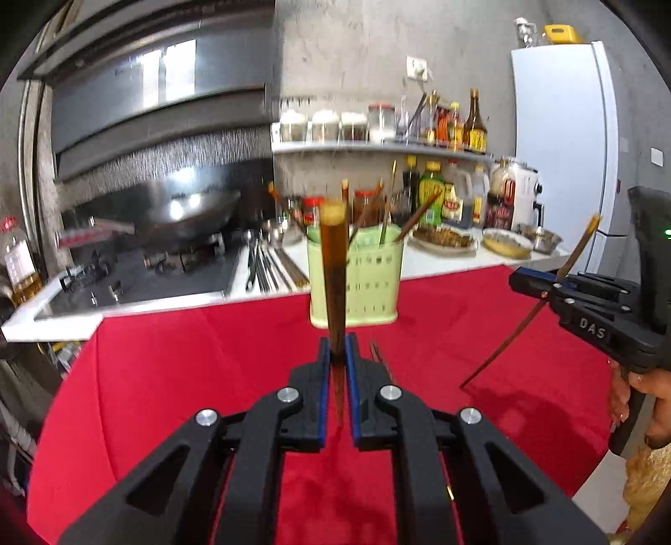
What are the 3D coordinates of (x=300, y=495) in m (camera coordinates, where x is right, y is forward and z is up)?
(-0.031, 0.175, -0.194)

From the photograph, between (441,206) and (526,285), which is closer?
(526,285)

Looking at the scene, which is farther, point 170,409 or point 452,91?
point 452,91

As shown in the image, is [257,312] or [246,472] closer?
[246,472]

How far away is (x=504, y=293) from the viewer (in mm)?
467

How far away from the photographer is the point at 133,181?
2.108 ft

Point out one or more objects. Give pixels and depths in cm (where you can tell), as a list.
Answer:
- red cloth [189,377]: 29.4 cm
- brown chopstick [334,268]
- counter [269,264]: 61.8 cm
- wok [189,214]
- pale green utensil holder [357,281]: 37.1 cm
- white fridge [562,138]

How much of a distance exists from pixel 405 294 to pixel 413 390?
8.88 inches

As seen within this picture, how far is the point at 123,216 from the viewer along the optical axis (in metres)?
0.680

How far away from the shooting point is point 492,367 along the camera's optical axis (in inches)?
11.92

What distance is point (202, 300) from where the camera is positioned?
45.9cm

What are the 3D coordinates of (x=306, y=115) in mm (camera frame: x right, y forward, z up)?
(-91, 707, 542)

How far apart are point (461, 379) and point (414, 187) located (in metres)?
0.744

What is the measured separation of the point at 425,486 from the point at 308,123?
2.679 ft

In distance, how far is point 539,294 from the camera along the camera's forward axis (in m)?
0.159

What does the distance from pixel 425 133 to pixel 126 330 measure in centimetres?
99.4

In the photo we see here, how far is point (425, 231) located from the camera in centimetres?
72.6

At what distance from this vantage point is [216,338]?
371 mm
